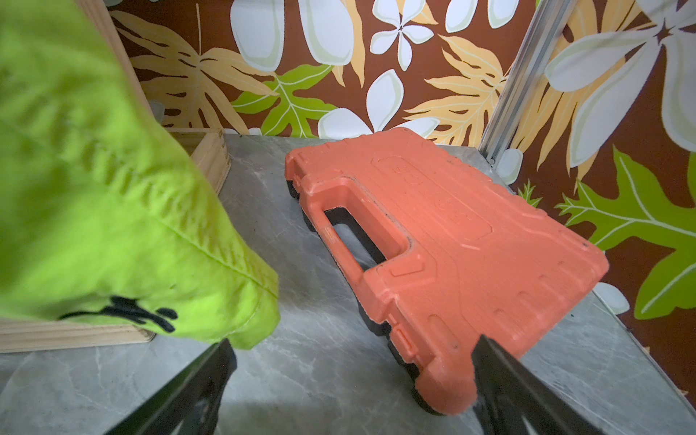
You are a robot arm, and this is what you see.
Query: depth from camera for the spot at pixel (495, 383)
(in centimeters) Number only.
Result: 8.6
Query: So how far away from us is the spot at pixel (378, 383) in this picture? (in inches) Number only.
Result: 6.8
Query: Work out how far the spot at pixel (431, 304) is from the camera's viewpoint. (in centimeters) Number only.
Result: 15.5
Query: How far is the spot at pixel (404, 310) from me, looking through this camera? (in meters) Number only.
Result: 0.152
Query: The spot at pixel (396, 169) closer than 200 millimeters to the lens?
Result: no
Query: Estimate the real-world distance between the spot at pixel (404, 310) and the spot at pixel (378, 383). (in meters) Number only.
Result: 0.060
